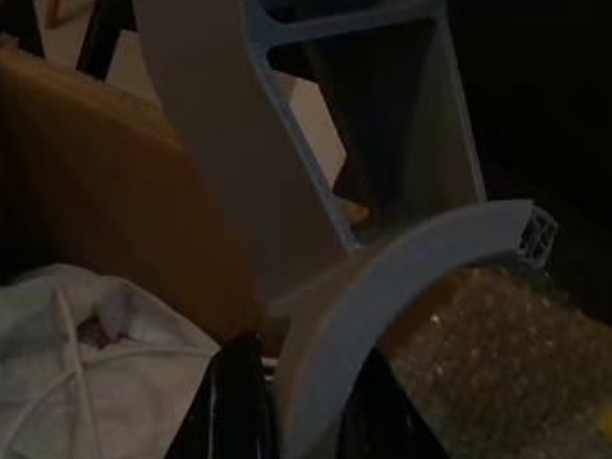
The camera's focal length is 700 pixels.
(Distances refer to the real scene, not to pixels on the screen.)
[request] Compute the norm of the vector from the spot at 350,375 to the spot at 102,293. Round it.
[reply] From the spot at 350,375 to the spot at 102,293 it is 34 centimeters.
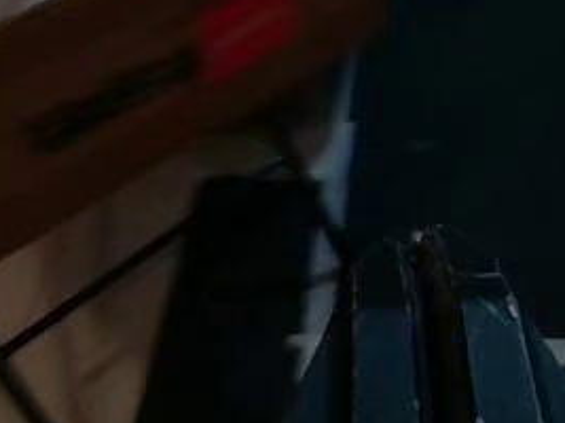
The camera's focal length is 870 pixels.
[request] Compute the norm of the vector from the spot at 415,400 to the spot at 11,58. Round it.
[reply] From the spot at 415,400 to the spot at 11,58 it is 52 centimeters.
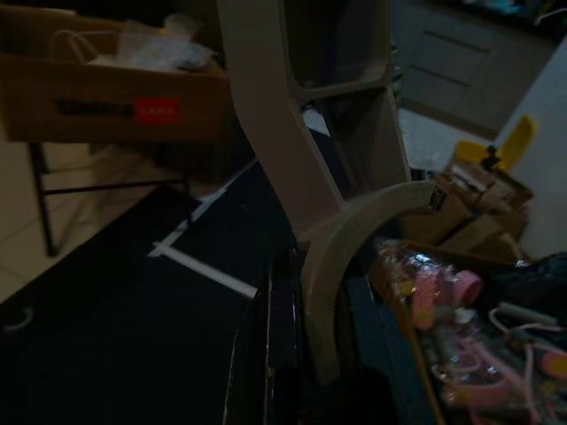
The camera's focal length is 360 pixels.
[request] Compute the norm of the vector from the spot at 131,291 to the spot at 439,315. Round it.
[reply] From the spot at 131,291 to the spot at 439,315 it is 76 centimeters.
